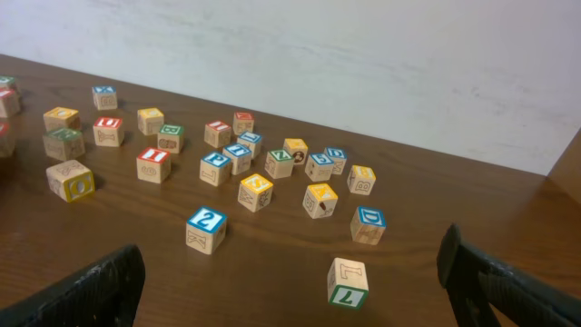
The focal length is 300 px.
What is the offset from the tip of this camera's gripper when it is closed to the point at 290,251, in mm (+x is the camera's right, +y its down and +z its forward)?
(4, 61, 224)

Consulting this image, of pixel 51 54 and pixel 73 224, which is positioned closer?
pixel 73 224

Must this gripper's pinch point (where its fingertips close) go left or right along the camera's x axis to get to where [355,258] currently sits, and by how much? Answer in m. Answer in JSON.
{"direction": "right", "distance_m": 0.076}

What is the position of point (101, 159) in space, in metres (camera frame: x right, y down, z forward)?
(-0.243, -0.004, 0.382)

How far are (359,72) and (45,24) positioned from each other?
60.4 cm

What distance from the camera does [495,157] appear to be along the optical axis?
63.3 centimetres

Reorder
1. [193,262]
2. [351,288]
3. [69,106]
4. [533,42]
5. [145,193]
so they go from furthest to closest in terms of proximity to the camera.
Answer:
[533,42], [69,106], [145,193], [193,262], [351,288]

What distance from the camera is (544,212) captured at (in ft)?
1.674

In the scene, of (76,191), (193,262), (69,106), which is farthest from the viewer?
(69,106)

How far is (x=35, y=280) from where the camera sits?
238mm

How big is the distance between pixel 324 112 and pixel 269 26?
0.193 m

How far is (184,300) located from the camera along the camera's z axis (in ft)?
0.819

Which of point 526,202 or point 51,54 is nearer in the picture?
point 526,202

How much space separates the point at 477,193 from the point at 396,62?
27.8cm

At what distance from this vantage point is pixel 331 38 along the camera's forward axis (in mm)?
534

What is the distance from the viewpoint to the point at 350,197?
426mm

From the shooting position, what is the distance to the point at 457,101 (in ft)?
1.886

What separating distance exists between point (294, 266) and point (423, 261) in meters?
0.162

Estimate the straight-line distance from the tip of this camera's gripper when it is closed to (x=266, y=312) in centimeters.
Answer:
18.8

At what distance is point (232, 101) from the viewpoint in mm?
604

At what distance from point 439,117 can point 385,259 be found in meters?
0.379

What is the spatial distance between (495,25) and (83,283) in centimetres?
65.9

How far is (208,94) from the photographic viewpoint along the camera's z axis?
0.600 metres

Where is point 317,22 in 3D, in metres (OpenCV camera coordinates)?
(0.053, -0.249, 0.522)

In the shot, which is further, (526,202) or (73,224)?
(526,202)

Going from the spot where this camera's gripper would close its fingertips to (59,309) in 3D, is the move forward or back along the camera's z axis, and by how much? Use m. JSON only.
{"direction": "back", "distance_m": 0.033}

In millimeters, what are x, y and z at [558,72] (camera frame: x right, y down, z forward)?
(504, -167, 543)
